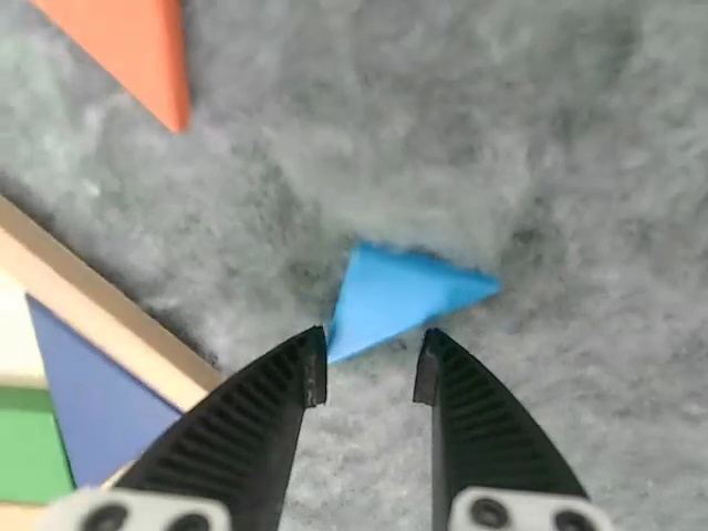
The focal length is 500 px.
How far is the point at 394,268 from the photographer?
0.365 ft

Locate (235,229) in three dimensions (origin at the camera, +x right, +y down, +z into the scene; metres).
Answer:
(-0.031, -0.009, 0.117)

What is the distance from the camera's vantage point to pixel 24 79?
0.340 feet

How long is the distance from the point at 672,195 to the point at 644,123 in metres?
0.018

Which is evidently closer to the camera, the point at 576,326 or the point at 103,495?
the point at 103,495

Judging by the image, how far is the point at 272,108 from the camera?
10.5 cm

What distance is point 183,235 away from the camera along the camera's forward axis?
0.386ft

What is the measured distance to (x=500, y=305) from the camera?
122 mm

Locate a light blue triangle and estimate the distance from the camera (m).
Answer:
(405,294), 0.114 m

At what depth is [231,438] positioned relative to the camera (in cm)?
8.9

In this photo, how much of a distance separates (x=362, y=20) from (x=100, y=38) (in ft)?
0.159

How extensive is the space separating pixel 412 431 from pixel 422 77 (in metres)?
0.093

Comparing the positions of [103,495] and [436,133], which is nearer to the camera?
[103,495]

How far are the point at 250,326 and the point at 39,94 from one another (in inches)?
2.71

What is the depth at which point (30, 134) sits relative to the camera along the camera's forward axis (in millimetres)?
108

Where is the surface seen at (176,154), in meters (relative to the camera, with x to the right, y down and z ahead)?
(-0.041, -0.024, 0.109)

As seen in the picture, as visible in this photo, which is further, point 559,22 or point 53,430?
point 53,430

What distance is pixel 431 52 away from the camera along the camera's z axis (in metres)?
0.099
